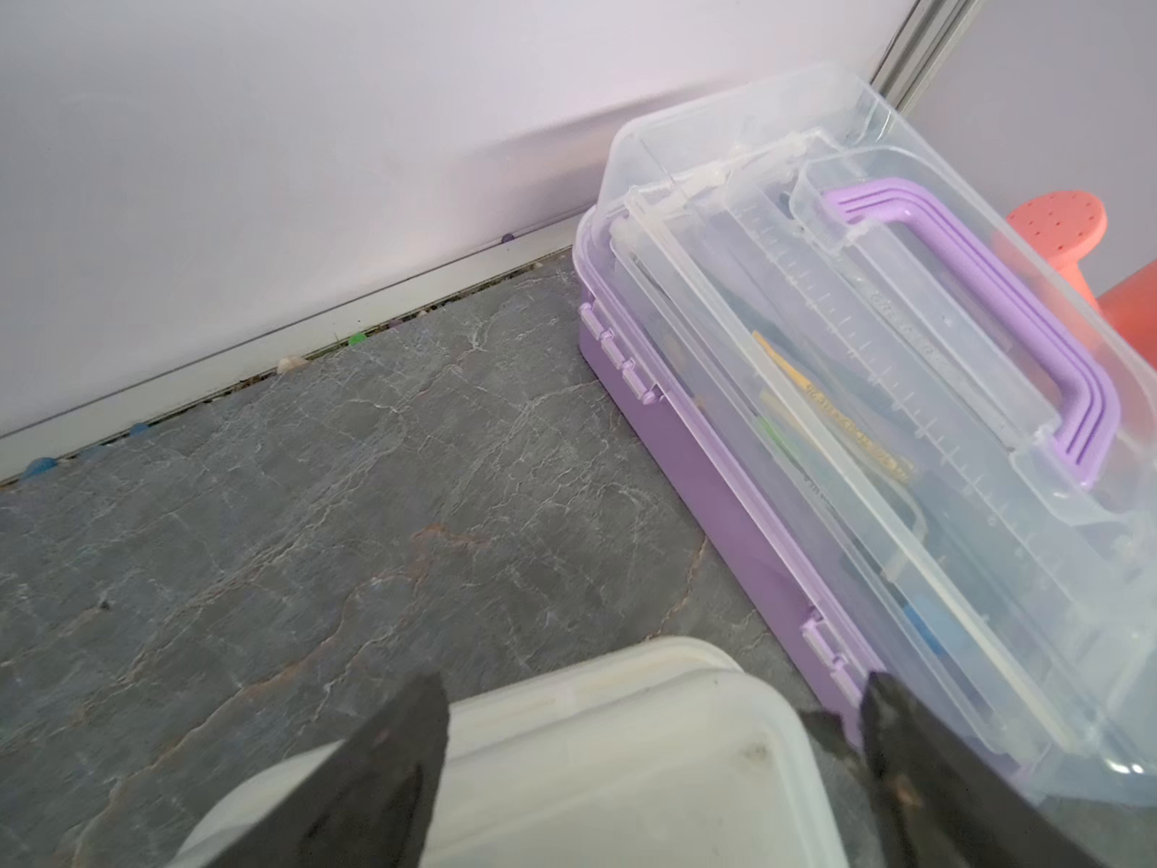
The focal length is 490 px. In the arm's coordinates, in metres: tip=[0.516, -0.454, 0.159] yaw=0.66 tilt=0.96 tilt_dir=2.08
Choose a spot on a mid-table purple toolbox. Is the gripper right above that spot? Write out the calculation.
Mid-table purple toolbox: pixel (980, 516)
Spot straight below the gripper: (630, 702)
Error right in the image: about 0.123 m
Error up in the image: about 0.050 m
Image right, in the arm's axes = (cos(yaw), sin(yaw)) = (cos(0.66), sin(0.66)) = (0.790, 0.613)
Image up, in the arm's axes = (-sin(yaw), cos(yaw)) = (-0.613, 0.790)
Move = error right * image right + error up * image up = 0.123 * (0.790, 0.613) + 0.050 * (-0.613, 0.790) = (0.067, 0.115) m
Goal = tip + move = (0.516, -0.454) + (0.067, 0.115) = (0.583, -0.339) m
Length of the move = sqrt(0.067^2 + 0.115^2) = 0.133 m
Lined up (within 0.02 m)? 0.133 >= 0.02, so no
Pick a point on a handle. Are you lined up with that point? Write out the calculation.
Handle: pixel (889, 200)
Spot straight below the gripper: (630, 702)
Error right in the image: about 0.105 m
Error up in the image: about 0.166 m
Image right, in the arm's axes = (cos(yaw), sin(yaw)) = (cos(0.66), sin(0.66)) = (0.790, 0.613)
Image up, in the arm's axes = (-sin(yaw), cos(yaw)) = (-0.613, 0.790)
Move = error right * image right + error up * image up = 0.105 * (0.790, 0.613) + 0.166 * (-0.613, 0.790) = (-0.019, 0.196) m
Goal = tip + move = (0.516, -0.454) + (-0.019, 0.196) = (0.497, -0.258) m
Length of the move = sqrt((-0.019)^2 + 0.196^2) = 0.197 m
Lined up (within 0.02 m)? 0.197 >= 0.02, so no
